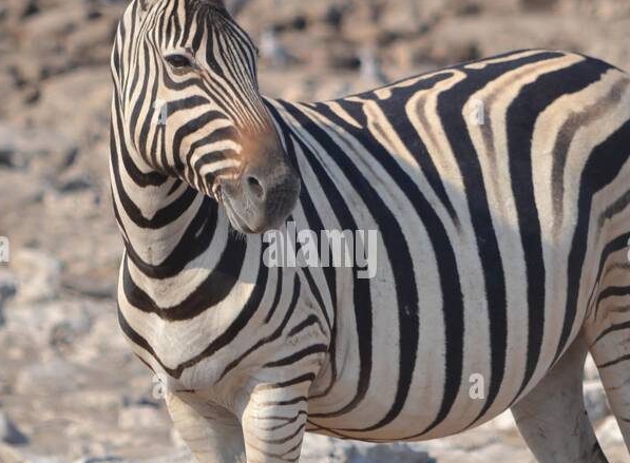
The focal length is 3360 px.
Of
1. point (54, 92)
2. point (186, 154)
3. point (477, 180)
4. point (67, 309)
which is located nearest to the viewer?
point (186, 154)

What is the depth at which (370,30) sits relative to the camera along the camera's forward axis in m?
43.6

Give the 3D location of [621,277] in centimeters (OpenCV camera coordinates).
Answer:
(111, 17, 1217)

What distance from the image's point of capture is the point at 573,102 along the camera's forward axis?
12.2 m

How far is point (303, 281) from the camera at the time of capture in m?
10.5

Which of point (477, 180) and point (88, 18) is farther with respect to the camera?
point (88, 18)

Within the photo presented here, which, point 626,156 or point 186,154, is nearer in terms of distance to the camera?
point 186,154

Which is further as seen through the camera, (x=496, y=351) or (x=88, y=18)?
(x=88, y=18)

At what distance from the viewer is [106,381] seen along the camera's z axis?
962 inches

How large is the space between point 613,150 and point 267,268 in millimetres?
2224

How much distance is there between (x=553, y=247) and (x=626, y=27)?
32.1m

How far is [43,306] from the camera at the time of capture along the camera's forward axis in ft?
89.3

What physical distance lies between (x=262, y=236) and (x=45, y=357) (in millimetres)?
15163

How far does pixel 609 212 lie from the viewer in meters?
12.1

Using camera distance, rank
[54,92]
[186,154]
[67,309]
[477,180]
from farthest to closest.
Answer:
[54,92] → [67,309] → [477,180] → [186,154]

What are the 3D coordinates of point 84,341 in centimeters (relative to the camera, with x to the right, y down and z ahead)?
(-178, 85, 2598)

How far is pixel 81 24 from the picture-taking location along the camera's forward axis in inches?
1751

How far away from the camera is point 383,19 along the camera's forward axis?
146 ft

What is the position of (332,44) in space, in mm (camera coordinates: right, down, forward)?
(230, -2391, 43057)

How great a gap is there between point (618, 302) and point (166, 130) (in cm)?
282

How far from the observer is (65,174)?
34929 millimetres

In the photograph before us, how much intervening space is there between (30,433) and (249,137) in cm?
1266

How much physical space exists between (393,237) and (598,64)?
1.90 meters
